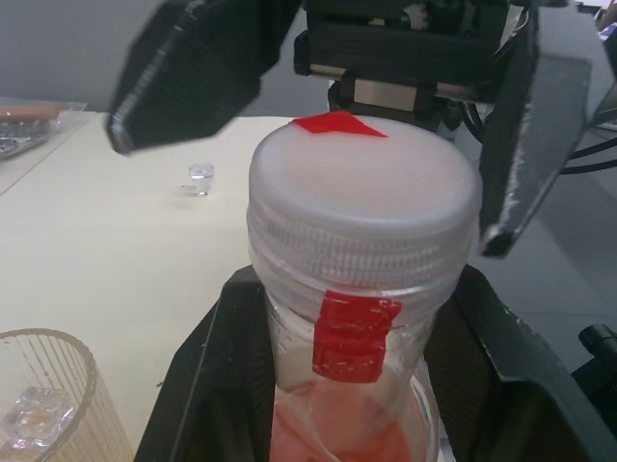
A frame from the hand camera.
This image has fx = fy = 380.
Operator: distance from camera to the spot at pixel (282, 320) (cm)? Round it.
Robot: 6 centimeters.
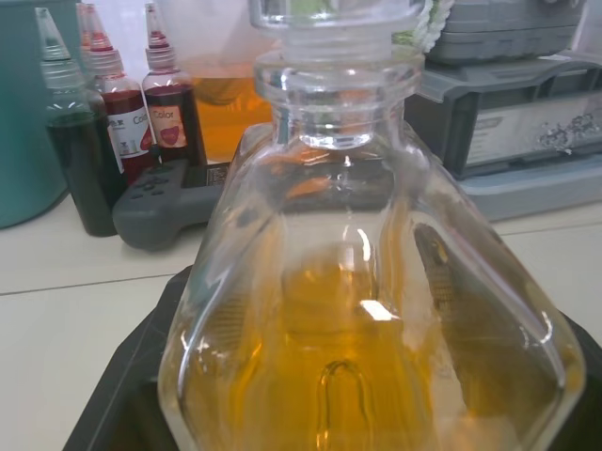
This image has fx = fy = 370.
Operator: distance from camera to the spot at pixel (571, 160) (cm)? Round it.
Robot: 28 centimeters.
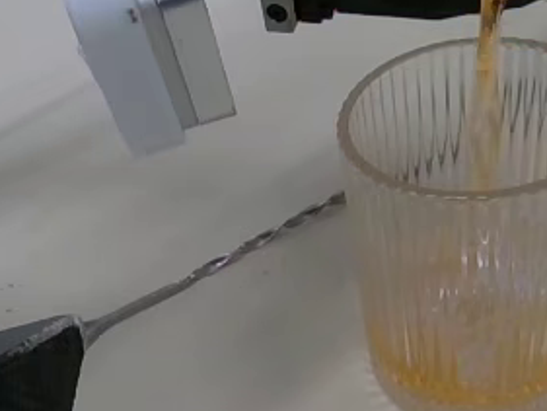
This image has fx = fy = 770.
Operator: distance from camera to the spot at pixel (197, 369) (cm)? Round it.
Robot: 26 centimeters.
